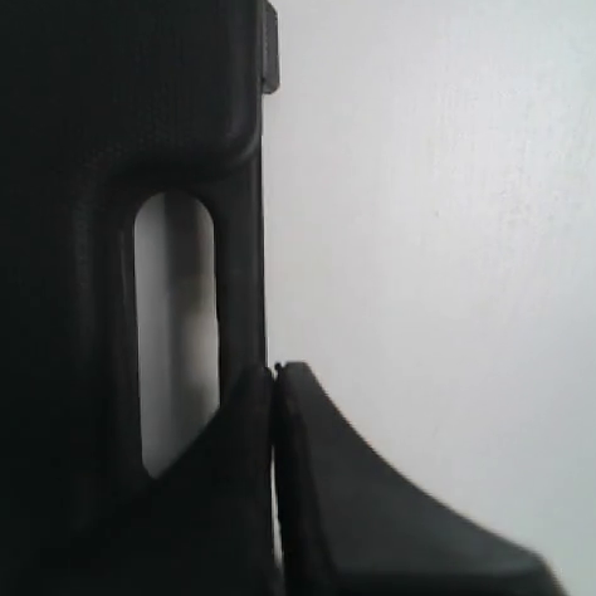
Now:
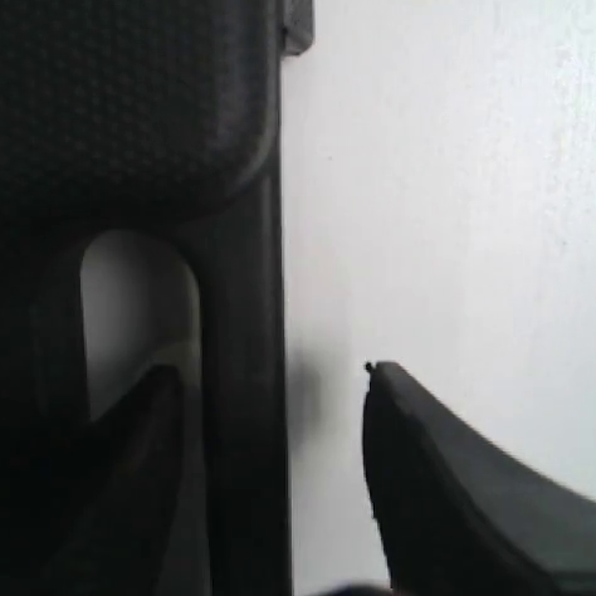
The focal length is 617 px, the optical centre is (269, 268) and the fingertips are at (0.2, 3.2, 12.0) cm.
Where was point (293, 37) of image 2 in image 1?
[267, 83]
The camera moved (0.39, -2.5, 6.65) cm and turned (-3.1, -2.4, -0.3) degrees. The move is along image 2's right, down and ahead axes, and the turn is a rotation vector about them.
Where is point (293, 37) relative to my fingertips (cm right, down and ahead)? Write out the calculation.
Match in image 1: (267, 83)
Lens distortion: small
Without the rotation = (267, 83) rotated by (3.1, 2.4, 0.3) degrees = (294, 46)
Disparity in y = 46 - 37 = 9 px, too small to triangulate
Depth ~ 10.8 cm
Right of the camera = (x - centre x) * depth / focal length = (293 - 269) * 10.8 / 617 = 0.4 cm
Down from the camera = (y - centre y) * depth / focal length = (37 - 268) * 10.8 / 617 = -4.0 cm
Offset = (right, down, depth) - fingertips = (0.4, -4.0, 10.8) - (0.2, 3.2, 12.0) = (0.2, -7.2, -1.2) cm
Between the fingers? no
